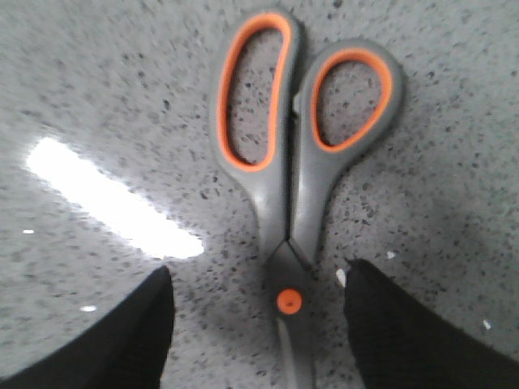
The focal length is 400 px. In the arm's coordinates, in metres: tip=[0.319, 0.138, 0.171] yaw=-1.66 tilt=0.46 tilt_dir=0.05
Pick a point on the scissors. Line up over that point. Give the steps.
Scissors: at (289, 185)
Spot straight below the gripper: (272, 273)
Offset right in the image ≈ 0.009 m
Offset up in the image ≈ 0.035 m
Image right, in the arm's axes = (cos(yaw), sin(yaw)) = (cos(-1.66), sin(-1.66)) = (-0.089, -0.996)
Image up, in the arm's axes = (-sin(yaw), cos(yaw)) = (0.996, -0.089)
Move = offset right × image right + offset up × image up = 0.009 × (-0.089, -0.996) + 0.035 × (0.996, -0.089) = (0.034, -0.012) m
Goal = tip + move = (0.319, 0.138) + (0.034, -0.012) = (0.353, 0.126) m
Distance to move = √(0.034² + (-0.012)²) = 0.036 m
Already lined up (within 0.02 m)? 0.036 ≥ 0.02, so no
